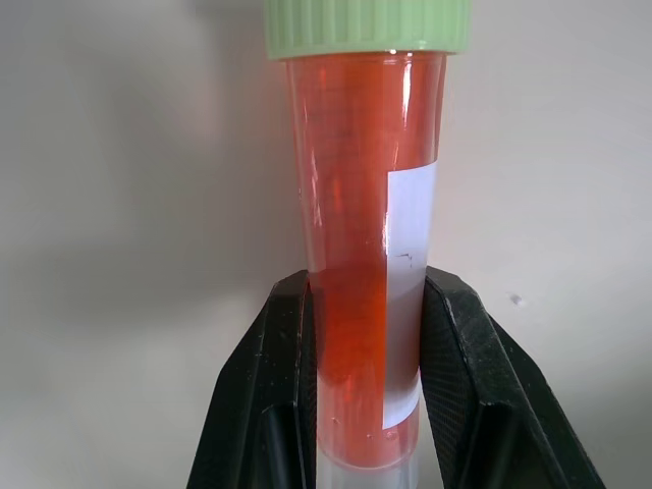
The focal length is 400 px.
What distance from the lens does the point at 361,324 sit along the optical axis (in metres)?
0.09

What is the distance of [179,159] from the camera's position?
0.323 ft

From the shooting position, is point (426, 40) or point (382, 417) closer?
point (426, 40)

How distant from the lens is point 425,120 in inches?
2.87

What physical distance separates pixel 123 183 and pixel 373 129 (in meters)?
0.07

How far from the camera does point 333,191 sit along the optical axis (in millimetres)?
76

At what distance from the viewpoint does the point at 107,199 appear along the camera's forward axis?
0.336 feet

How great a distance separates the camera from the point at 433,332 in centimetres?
8.3

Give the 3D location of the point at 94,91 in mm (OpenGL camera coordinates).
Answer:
(-53, 36, -92)

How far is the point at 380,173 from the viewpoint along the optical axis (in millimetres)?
73

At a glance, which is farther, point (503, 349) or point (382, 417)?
point (382, 417)

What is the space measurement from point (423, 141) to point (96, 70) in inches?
2.94

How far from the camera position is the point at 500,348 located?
0.07 m

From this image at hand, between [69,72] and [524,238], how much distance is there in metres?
0.12

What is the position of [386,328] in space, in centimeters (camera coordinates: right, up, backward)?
(1.3, -1.7, -8.5)

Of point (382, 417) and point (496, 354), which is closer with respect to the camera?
point (496, 354)

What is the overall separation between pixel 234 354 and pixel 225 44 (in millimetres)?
66

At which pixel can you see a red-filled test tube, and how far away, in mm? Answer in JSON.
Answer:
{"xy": [357, 294], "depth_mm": 83}
